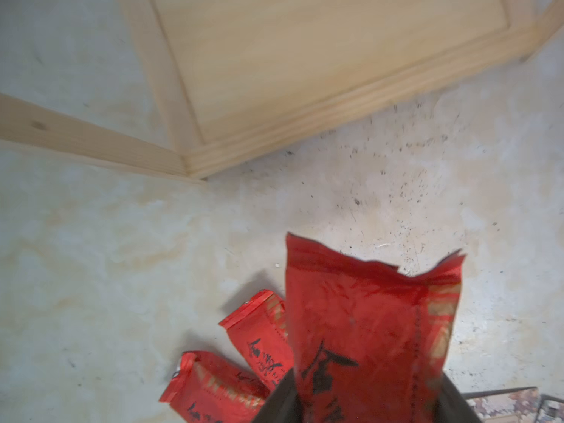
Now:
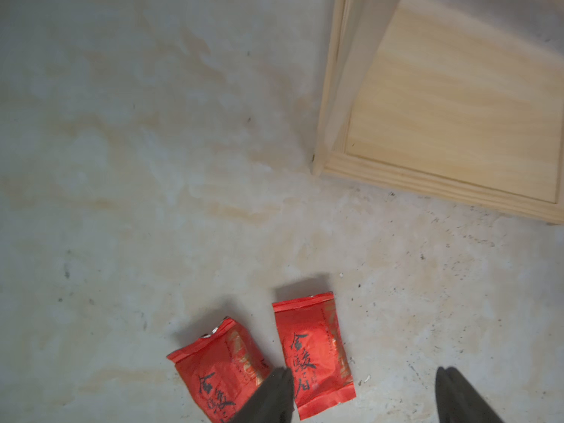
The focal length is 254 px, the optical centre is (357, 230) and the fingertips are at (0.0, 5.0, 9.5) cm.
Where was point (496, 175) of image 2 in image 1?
[397, 49]
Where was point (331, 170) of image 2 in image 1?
[199, 171]
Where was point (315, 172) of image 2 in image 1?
[196, 181]
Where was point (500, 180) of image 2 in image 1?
[407, 53]
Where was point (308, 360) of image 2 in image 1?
[272, 361]
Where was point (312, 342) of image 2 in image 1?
[267, 344]
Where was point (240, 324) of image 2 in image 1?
[205, 352]
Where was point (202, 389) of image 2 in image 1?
[193, 417]
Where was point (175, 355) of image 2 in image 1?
[166, 397]
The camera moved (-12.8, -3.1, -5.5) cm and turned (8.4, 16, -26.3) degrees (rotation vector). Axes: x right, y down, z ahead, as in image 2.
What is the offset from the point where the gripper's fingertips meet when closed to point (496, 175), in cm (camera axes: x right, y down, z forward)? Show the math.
Same point in image 1: (397, 49)
Lens distortion: small
Without the rotation = (397, 49) rotated by (-8.4, -16, 26.3) degrees = (387, 121)
Parallax in x = 387 − 496 = -109 px
Pixels from centre = 387 − 357 = 30 px
Depth = (focal length × move right − pixels from centre × move ahead) ÷ parallax = (254 × (-12.8) − 30 × (-5.5)) ÷ (-109) = (-3251.2 − (-165)) ÷ (-109) = -3086.2 ÷ (-109) = 28.3 cm
Right of the camera ≈ 15.4 cm
Down from the camera ≈ -5.7 cm
From the fingertips = (right, down, depth) − fingertips = (15.4, -5.7, 28.3) − (0.0, 5.0, 9.5) = (15.4, -10.7, 18.8) cm
If I closed now, would that point be between the fingertips? no
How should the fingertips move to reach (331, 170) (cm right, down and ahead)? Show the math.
Same point in image 1: (199, 171)
Lens distortion: small
Without the rotation = (199, 171) rotated by (-8.4, -16, 26.3) degrees = (138, 107)
Parallax in x = 138 − 331 = -193 px
Pixels from centre = 138 − 357 = -219 px
Depth = (focal length × move right − pixels from centre × move ahead) ÷ parallax = (254 × (-12.8) − (-219) × (-5.5)) ÷ (-193) = (-3251.2 − 1204.5) ÷ (-193) = -4455.7 ÷ (-193) = 23.1 cm
Right of the camera ≈ -2.4 cm
Down from the camera ≈ -5.1 cm
From the fingertips = (right, down, depth) − fingertips = (-2.4, -5.1, 23.1) − (0.0, 5.0, 9.5) = (-2.4, -10.1, 13.6) cm
If I closed now, would that point be between the fingertips? no
